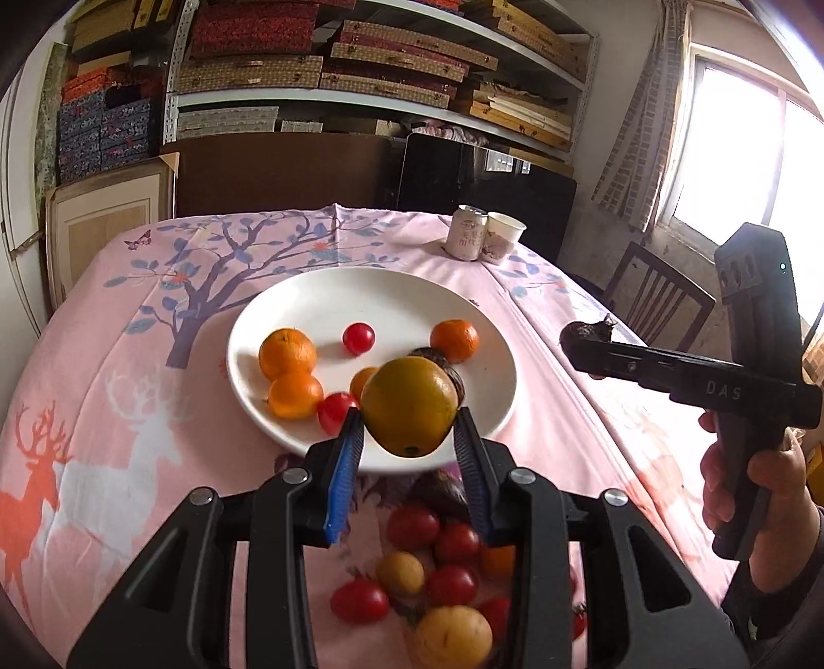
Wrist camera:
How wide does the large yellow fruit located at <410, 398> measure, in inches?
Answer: ~1.3 in
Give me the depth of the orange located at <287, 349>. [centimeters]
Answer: ~22.6 cm
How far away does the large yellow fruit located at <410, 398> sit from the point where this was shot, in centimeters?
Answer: ~10.5 cm
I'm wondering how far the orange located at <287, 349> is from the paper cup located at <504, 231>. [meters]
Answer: ~0.441 m
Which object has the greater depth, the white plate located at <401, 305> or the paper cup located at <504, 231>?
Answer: the paper cup
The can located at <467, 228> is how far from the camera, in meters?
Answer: ~0.513 m
